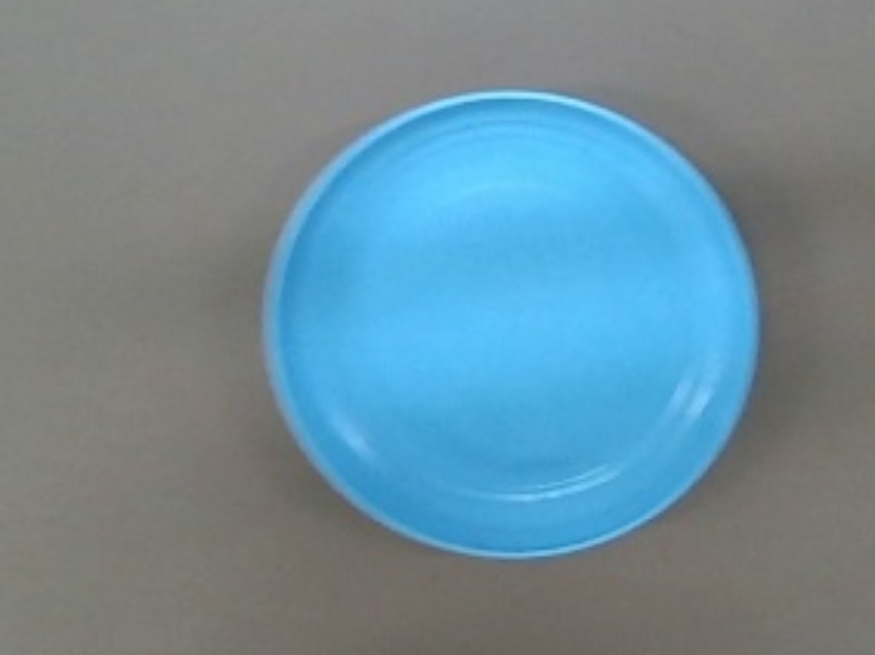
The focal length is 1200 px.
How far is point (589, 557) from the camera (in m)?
0.54
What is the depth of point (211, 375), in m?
0.52
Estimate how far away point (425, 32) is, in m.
0.48
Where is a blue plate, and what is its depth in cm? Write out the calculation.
Location: (514, 307)
Endpoints: (267, 325), (755, 325)
Size in the image = 755 - 267 = 488 px
Physical size ~ 19.8 cm
Depth = focal length * physical size / size in the image = 1200 * 19.8 / 488 = 48.7 cm
